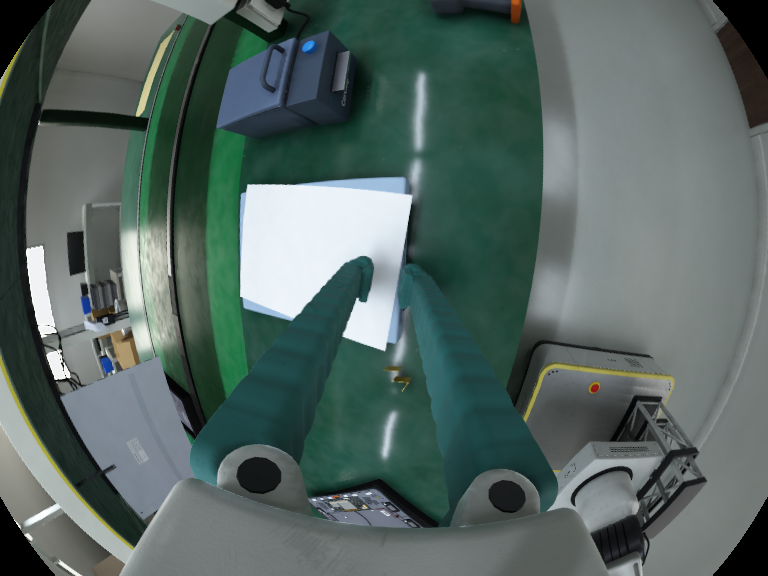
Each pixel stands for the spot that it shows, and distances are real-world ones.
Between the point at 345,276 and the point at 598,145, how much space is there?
1.193 meters

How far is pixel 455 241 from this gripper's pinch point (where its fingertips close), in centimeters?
9.9

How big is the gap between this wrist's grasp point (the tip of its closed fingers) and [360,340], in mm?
106

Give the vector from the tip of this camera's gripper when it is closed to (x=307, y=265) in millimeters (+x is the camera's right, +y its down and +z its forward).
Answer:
(-114, -25, 69)

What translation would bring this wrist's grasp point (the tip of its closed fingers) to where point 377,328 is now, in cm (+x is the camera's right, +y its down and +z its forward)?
(-1.1, 6.2, 4.5)

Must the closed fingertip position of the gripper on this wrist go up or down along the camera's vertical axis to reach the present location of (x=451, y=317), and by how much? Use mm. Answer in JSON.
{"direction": "down", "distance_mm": 27}

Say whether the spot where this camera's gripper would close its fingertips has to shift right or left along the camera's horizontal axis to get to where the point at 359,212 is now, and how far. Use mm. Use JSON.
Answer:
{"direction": "left", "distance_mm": 34}

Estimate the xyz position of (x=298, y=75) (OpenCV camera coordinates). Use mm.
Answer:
(-112, -278, 253)

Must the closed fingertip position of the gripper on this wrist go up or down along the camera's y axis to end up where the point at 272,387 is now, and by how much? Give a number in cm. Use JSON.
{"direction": "down", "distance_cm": 3.9}

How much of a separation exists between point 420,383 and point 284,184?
0.379m

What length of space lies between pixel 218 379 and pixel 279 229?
49.5 centimetres

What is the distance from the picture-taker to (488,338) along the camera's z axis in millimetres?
318

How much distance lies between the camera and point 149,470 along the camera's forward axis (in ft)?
1.156

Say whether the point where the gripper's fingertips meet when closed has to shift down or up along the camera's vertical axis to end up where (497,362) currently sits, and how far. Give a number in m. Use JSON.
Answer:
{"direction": "down", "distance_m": 0.107}

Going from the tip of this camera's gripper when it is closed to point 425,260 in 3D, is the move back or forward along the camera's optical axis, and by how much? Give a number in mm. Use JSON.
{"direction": "forward", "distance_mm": 27}

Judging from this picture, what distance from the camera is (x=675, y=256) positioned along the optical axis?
25.33 inches

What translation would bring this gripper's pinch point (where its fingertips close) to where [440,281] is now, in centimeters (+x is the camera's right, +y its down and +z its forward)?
(6.9, -0.1, 2.5)

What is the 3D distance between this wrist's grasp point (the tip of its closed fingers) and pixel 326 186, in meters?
0.158

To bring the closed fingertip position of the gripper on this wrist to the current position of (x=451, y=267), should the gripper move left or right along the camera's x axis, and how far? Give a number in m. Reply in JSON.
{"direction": "right", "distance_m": 0.082}

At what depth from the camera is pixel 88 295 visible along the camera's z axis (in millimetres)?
1780
